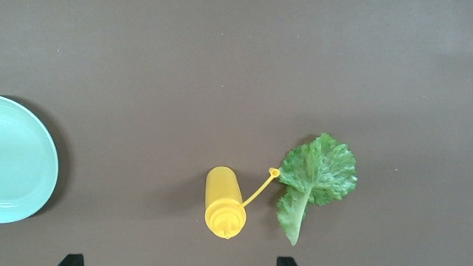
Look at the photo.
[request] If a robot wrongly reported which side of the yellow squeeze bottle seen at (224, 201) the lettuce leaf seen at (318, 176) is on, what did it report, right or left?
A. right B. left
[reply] B. left
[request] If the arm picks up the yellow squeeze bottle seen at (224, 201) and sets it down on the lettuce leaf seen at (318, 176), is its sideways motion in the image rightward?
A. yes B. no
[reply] A. yes
